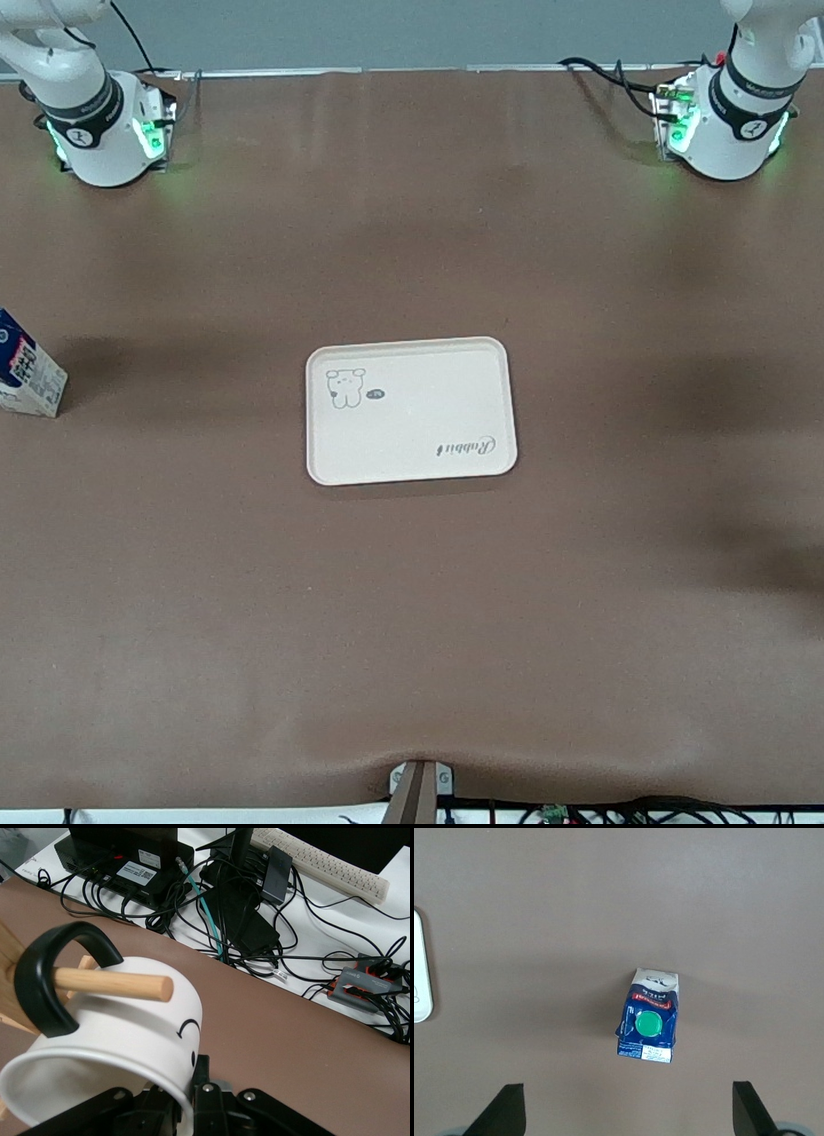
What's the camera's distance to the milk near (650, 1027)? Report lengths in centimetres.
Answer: ~44.7 cm
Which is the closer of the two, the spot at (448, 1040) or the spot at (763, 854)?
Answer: the spot at (763, 854)
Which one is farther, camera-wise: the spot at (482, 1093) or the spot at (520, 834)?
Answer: the spot at (482, 1093)
